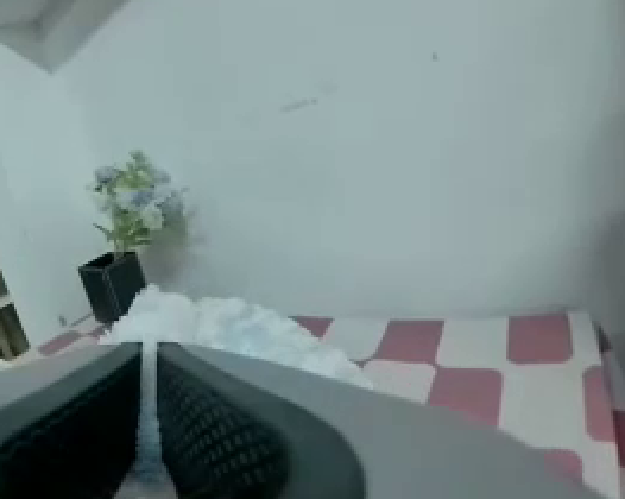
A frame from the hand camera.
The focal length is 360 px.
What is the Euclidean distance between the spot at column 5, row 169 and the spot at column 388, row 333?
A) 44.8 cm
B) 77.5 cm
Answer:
B
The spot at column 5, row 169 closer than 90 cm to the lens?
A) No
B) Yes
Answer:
B
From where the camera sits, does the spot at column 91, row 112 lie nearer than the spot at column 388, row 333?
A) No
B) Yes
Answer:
A
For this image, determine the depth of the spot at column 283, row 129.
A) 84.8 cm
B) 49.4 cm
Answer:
B
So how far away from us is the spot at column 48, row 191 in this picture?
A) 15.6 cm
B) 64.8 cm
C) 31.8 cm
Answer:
B
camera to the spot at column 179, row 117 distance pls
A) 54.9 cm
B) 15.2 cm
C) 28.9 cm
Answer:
A
